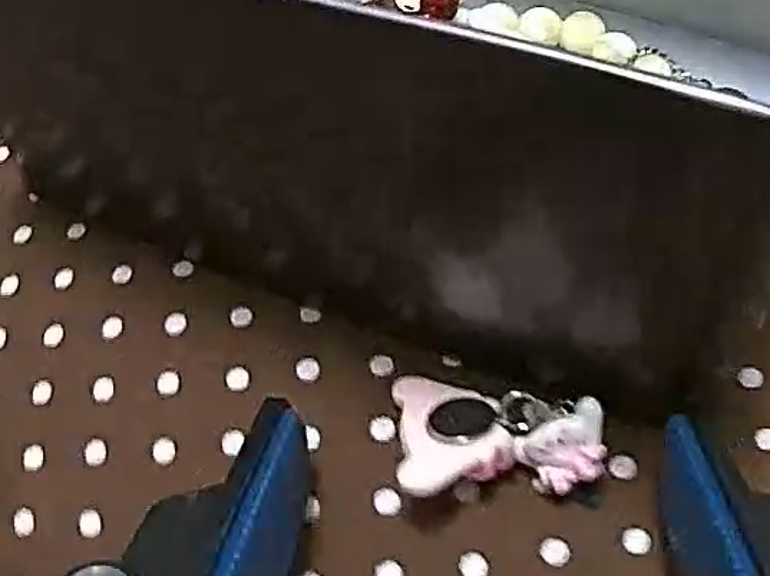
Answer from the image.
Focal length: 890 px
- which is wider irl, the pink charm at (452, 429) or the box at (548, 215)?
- the box
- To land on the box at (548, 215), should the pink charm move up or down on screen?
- up
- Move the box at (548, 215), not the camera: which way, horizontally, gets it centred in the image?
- left
